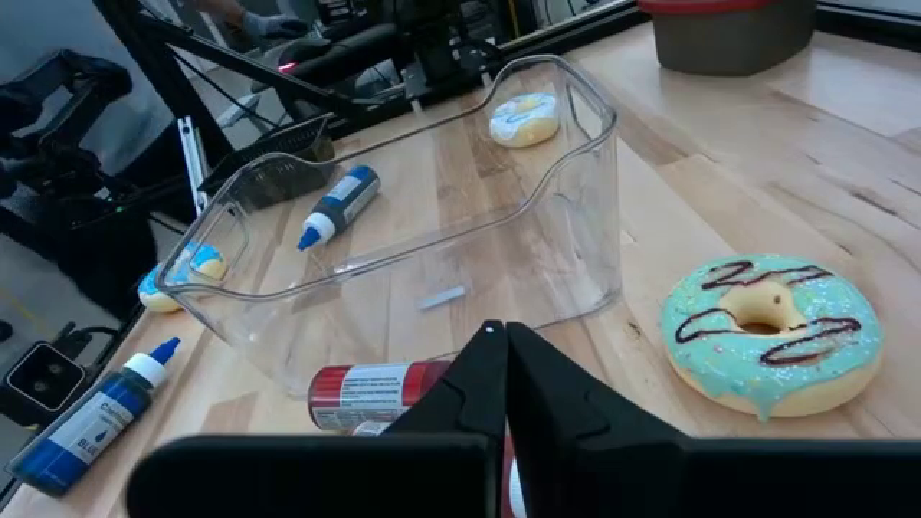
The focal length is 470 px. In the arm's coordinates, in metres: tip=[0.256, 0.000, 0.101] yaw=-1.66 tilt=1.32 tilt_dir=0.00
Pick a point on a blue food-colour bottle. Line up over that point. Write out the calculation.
Blue food-colour bottle: pixel (49, 465)
Spot straight below the gripper: below the picture
Gap right in the picture ~ -0.320 m
Gap up in the picture ~ 0.082 m
Picture right, in the arm's axes = (cos(yaw), sin(yaw)) = (cos(-1.66), sin(-1.66)) = (-0.089, -0.996)
Picture up, in the arm's axes = (-sin(yaw), cos(yaw)) = (0.996, -0.089)
Move = gap right * picture right + gap up * picture up = -0.320 * (-0.089, -0.996) + 0.082 * (0.996, -0.089) = (0.110, 0.311) m
Target = tip + move = (0.256, 0.000) + (0.110, 0.311) = (0.366, 0.311) m
Distance to move = sqrt(0.110**2 + 0.311**2) = 0.330 m
Lined up before moving (within 0.02 m)? 0.330 >= 0.02, so no
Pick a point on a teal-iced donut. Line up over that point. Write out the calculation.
Teal-iced donut: pixel (787, 373)
Spot straight below the gripper: below the picture
Gap right in the picture ~ 0.091 m
Gap up in the picture ~ 0.042 m
Picture right, in the arm's axes = (cos(yaw), sin(yaw)) = (cos(-1.66), sin(-1.66)) = (-0.089, -0.996)
Picture up, in the arm's axes = (-sin(yaw), cos(yaw)) = (0.996, -0.089)
Move = gap right * picture right + gap up * picture up = 0.091 * (-0.089, -0.996) + 0.042 * (0.996, -0.089) = (0.034, -0.094) m
Target = tip + move = (0.256, 0.000) + (0.034, -0.094) = (0.290, -0.094) m
Distance to move = sqrt(0.034**2 + (-0.094)**2) = 0.100 m
Lined up before moving (within 0.02 m)? 0.100 >= 0.02, so no
